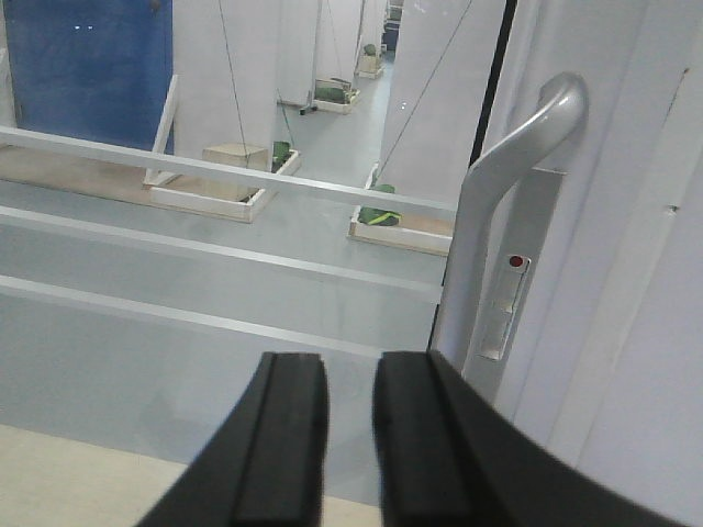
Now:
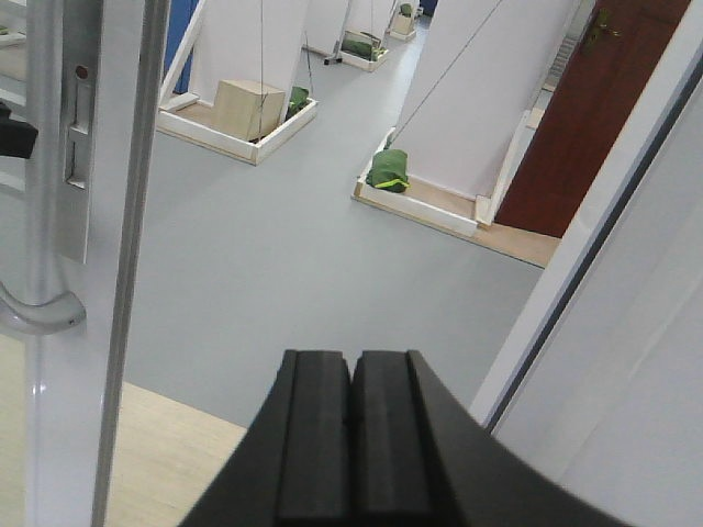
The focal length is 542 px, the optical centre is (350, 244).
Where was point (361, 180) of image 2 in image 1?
[354, 220]
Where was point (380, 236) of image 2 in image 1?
[382, 271]
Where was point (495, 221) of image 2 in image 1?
hidden
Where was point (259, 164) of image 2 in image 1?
[253, 221]
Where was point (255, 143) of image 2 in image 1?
[246, 202]
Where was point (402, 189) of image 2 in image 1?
[395, 221]
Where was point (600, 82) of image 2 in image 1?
hidden
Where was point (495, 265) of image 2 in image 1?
hidden
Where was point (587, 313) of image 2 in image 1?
[561, 319]
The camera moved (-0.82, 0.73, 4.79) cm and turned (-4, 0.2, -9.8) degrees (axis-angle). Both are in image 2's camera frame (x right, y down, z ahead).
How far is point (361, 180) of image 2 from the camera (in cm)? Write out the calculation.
Match in image 1: (354, 220)
Lens distortion: small
Corrected for the turn = (354, 220) rotated by (4, -0.2, 9.8) degrees = (359, 183)
Disparity in y = 183 − 180 = 3 px, too small to triangulate
Depth by eye ≈ 257.9 cm
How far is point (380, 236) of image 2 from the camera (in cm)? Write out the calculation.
Match in image 1: (382, 271)
Lens distortion: small
Corrected for the turn = (382, 271) rotated by (4, -0.2, 9.8) degrees = (378, 238)
Disparity in x = 378 − 380 = -2 px, too small to triangulate
Depth by eye ≈ 233.6 cm
